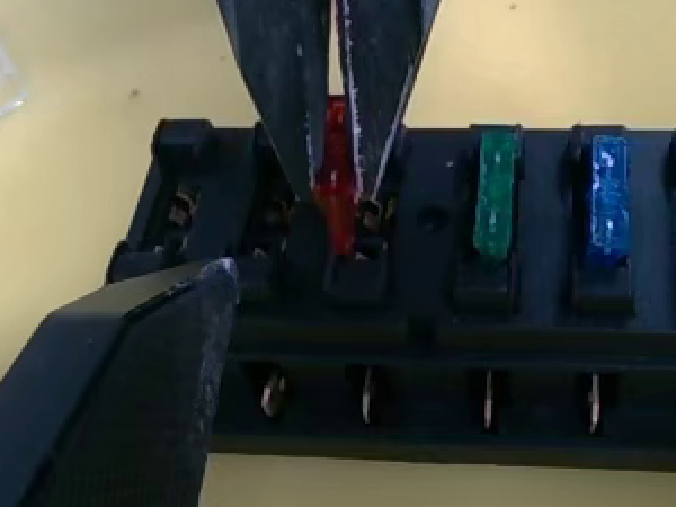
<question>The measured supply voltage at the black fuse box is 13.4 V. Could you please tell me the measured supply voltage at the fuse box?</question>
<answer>13.4 V</answer>
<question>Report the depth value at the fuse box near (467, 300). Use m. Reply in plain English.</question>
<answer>The z-distance from the camera to the fuse box near (467, 300) is 0.113 metres.</answer>
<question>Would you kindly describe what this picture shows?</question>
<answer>A dark gripper works over a black fuse box on a yellowish surface, with colourful blade fuses and several metal terminals in view.</answer>
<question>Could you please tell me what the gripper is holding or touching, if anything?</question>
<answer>A red fuse</answer>
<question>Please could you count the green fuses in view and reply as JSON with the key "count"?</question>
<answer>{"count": 1}</answer>
